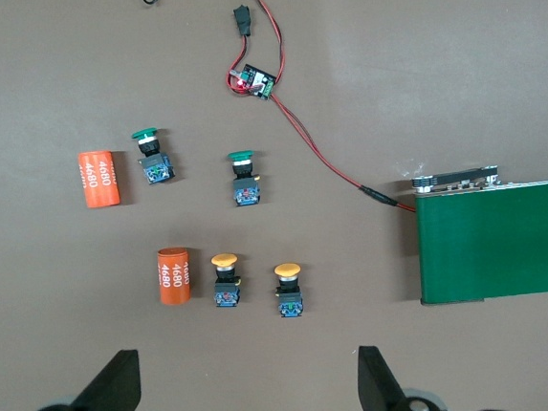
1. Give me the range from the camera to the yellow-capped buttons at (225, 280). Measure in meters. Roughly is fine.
Measured from the camera, the yellow-capped buttons at (225, 280) is 0.57 meters away.
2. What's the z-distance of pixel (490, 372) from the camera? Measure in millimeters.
The distance between the lens and pixel (490, 372) is 586 millimeters.
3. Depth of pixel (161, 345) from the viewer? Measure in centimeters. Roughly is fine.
The camera sees pixel (161, 345) at a depth of 62 centimeters.
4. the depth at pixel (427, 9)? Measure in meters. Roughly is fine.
The camera is separated from pixel (427, 9) by 0.52 meters.
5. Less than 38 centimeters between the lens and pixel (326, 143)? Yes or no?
no
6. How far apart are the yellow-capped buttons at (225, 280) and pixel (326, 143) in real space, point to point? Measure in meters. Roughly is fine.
The distance of the yellow-capped buttons at (225, 280) from pixel (326, 143) is about 0.26 meters.
